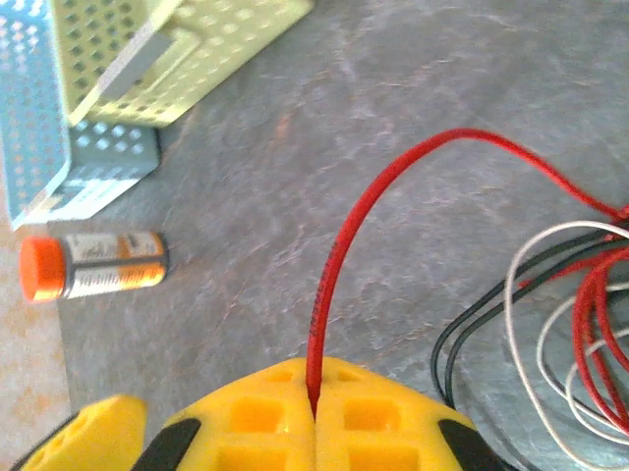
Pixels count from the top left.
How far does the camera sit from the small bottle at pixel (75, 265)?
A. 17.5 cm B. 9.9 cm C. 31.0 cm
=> C
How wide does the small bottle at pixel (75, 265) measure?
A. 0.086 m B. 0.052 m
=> B
